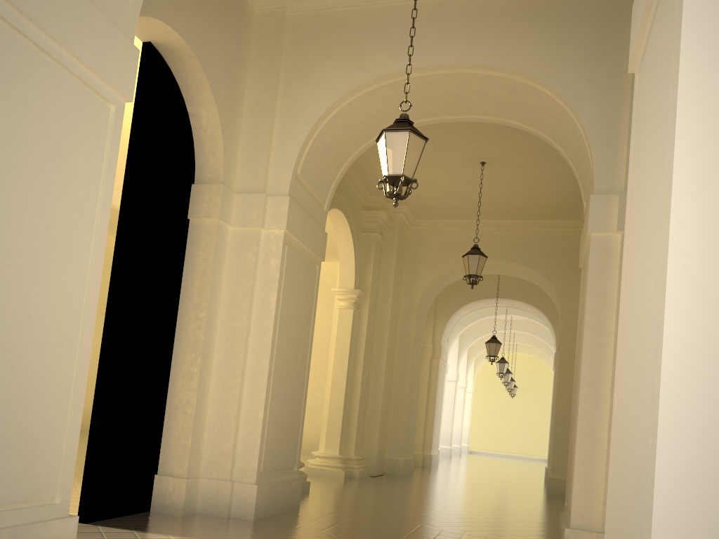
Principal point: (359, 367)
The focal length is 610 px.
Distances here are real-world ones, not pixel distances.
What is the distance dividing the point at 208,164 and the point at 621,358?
5922mm

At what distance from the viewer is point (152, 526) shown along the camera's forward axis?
6.44m

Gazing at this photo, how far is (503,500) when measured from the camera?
40.7ft

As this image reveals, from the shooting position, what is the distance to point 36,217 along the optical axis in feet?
13.0

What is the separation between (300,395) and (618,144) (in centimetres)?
499

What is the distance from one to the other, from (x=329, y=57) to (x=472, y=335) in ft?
72.4

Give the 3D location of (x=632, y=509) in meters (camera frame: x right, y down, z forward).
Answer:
(1.15, 0.60, 2.59)

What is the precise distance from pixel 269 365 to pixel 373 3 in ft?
15.3

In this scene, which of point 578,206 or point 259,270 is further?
point 578,206

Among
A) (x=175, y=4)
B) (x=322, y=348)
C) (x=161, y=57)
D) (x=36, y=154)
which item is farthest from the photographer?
(x=322, y=348)

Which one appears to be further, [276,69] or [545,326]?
[545,326]

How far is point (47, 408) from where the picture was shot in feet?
13.7

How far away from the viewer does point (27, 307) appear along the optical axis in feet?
13.0

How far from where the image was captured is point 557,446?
14.6 metres

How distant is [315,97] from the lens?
775 centimetres

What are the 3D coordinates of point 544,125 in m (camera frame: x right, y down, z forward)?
(2.38, -3.11, 7.91)

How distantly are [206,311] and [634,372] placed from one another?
5577 mm

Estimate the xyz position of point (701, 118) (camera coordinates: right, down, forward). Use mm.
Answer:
(1249, -907, 2243)

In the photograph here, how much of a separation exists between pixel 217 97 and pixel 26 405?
4.76 meters

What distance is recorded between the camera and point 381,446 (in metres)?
15.1

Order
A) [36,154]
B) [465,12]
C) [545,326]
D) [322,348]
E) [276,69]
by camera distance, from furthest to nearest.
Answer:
[545,326] → [322,348] → [276,69] → [465,12] → [36,154]

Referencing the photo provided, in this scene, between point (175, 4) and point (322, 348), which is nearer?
point (175, 4)

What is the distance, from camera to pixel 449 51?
24.1ft
